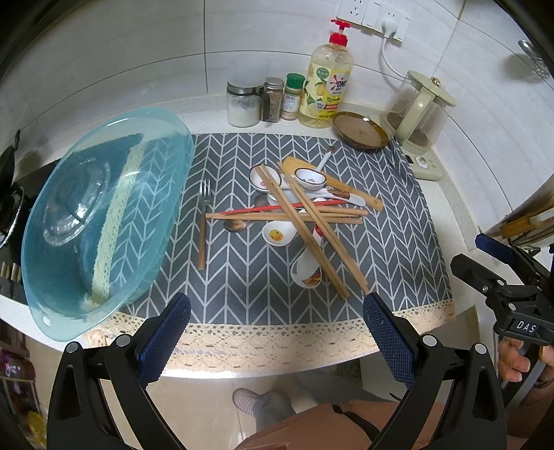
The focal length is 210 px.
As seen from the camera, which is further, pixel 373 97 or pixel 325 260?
pixel 373 97

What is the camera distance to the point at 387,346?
7.6cm

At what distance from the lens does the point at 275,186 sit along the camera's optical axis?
31.8 centimetres

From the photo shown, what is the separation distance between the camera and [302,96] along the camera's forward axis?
404 mm

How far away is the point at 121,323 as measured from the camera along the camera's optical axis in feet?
0.725

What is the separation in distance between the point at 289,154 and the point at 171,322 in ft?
1.240

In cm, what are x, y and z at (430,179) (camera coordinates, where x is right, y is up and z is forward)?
(39.8, 14.0, 43.4)

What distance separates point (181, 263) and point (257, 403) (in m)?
0.860

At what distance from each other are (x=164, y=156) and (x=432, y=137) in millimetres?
661

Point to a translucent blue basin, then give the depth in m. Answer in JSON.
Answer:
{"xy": [104, 221], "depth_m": 0.279}

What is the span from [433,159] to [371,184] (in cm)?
25.3

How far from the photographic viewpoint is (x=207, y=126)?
41.9 cm

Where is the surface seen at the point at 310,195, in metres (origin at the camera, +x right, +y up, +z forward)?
(0.054, 0.063, 0.340)

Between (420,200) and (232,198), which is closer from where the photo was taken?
(232,198)

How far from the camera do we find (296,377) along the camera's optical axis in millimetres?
878

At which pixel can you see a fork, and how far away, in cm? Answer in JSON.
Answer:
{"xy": [204, 221], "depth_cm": 30.7}

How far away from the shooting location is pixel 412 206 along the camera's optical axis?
1.258 ft

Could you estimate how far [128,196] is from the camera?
0.308 m
